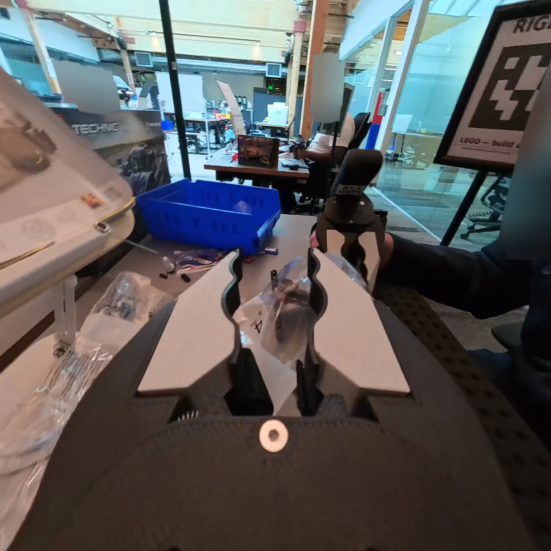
What's the camera depth reading for point <135, 216>? Answer: Approx. 0.536 m
Tell me how far into the scene point <455, 180> sits, measured from the camera. Answer: Approx. 3.792 m
How far does point <336, 280> lie from the point of view of this shot? Answer: Approx. 0.104 m
camera to point <12, 523> distance pls Answer: Approx. 0.175 m
in the picture how much farther away point <372, 99> is than point <204, 264> Answer: Approx. 3.806 m
Give me the range from the camera to point <156, 160>. Answer: Approx. 0.610 m
